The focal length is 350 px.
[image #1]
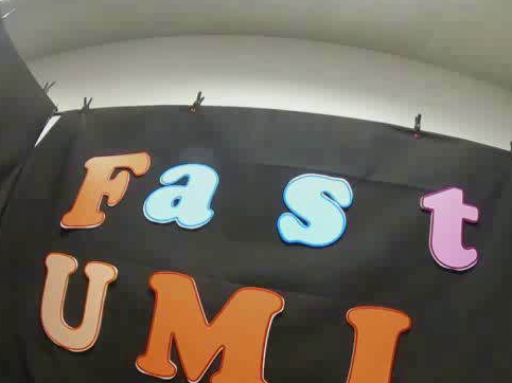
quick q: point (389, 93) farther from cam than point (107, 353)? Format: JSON {"value": true}
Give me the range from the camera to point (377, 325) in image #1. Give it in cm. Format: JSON {"value_cm": 70.0}
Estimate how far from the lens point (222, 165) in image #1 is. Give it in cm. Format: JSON {"value_cm": 101.2}
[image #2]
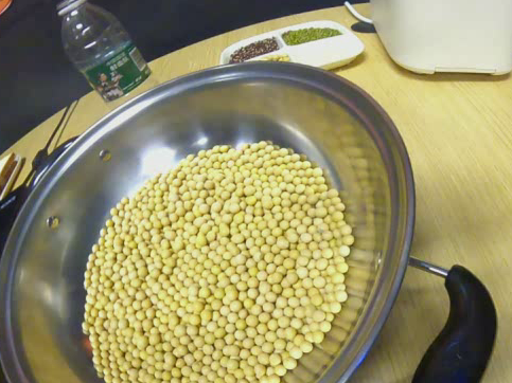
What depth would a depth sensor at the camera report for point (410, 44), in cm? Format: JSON {"value_cm": 25.7}
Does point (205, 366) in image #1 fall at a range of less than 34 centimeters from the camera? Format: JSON {"value": false}
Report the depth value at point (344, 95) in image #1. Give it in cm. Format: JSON {"value_cm": 200.5}
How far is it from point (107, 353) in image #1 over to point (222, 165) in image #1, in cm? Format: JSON {"value_cm": 67.7}
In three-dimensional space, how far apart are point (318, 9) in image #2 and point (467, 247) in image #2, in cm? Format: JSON {"value_cm": 55.7}
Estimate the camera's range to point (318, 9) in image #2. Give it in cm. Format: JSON {"value_cm": 53.3}
